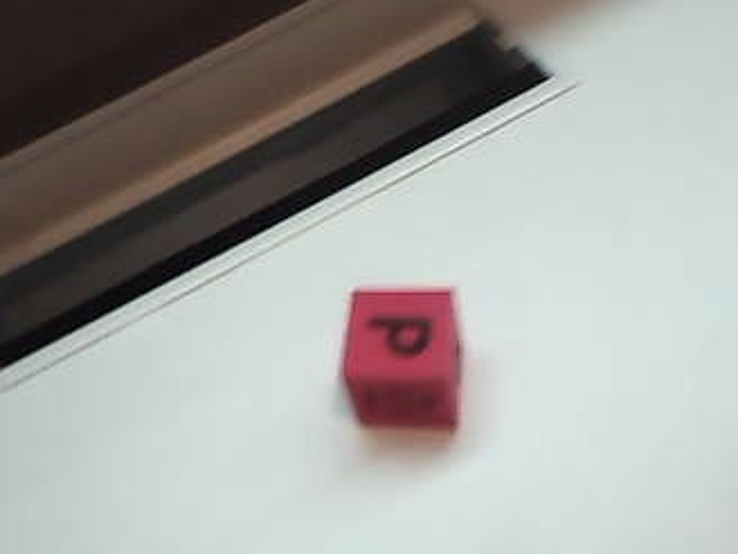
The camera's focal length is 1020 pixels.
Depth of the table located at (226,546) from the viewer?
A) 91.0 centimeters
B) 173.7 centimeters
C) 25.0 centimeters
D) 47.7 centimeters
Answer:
D) 47.7 centimeters
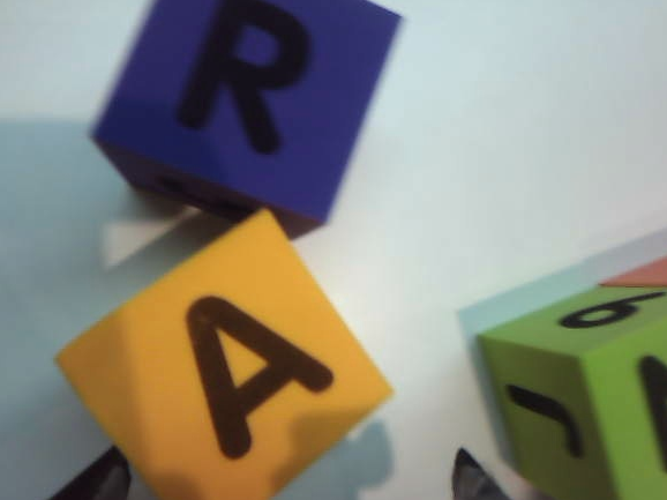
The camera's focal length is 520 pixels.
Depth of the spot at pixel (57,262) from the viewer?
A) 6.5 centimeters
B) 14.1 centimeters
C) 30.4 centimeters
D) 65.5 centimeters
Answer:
B) 14.1 centimeters
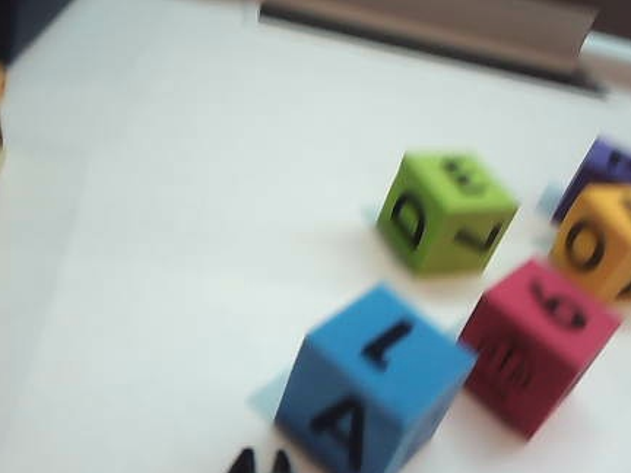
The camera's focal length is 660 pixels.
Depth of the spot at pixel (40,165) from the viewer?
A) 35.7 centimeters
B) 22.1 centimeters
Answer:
A) 35.7 centimeters
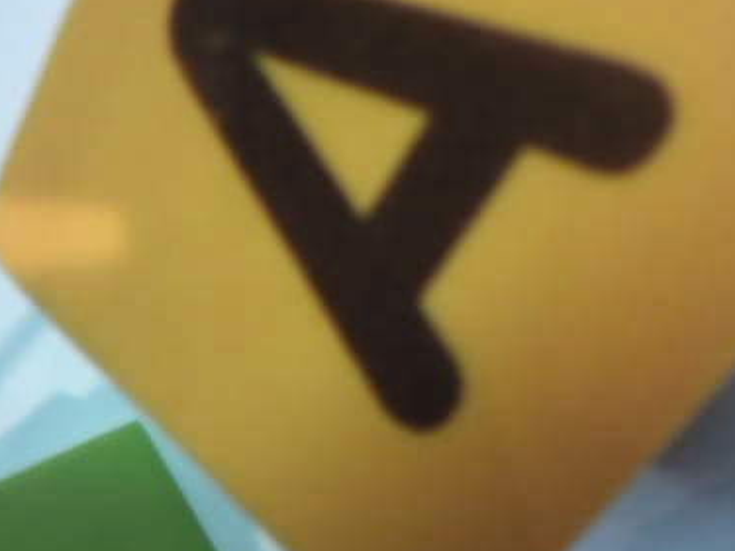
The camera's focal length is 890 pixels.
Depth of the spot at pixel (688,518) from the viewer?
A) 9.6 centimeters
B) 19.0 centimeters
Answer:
A) 9.6 centimeters
